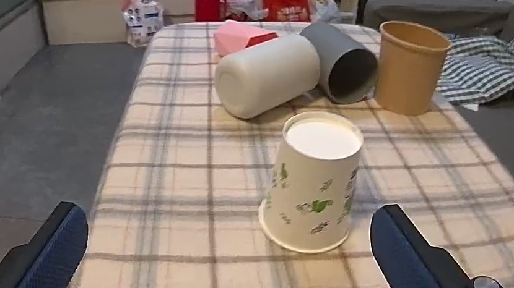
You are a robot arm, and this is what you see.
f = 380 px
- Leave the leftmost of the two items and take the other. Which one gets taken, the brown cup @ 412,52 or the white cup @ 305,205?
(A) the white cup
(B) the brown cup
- B
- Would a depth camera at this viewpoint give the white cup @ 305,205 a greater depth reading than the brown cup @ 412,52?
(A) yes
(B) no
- B
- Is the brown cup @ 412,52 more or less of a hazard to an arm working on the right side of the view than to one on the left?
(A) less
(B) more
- B
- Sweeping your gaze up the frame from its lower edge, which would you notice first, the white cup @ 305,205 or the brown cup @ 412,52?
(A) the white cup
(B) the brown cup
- A
